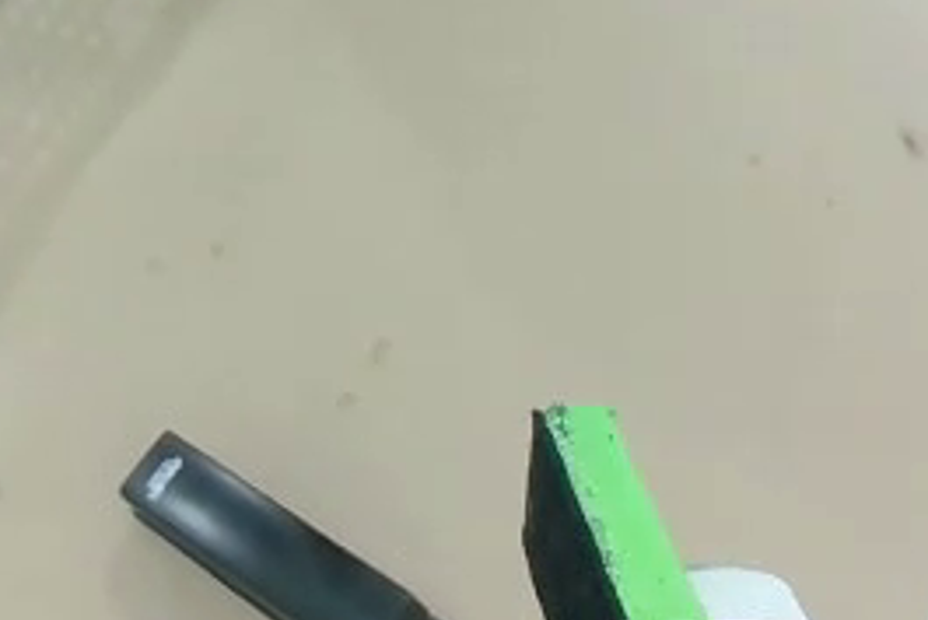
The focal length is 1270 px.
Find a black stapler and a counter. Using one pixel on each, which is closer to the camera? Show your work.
Black stapler: pixel (285, 569), depth ≈ 38.7 cm
Counter: pixel (646, 96), depth ≈ 49.4 cm
Depths: 38.7 < 49.4
Answer: black stapler
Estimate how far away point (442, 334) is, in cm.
46.0
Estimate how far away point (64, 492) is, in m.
0.45
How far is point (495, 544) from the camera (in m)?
0.42
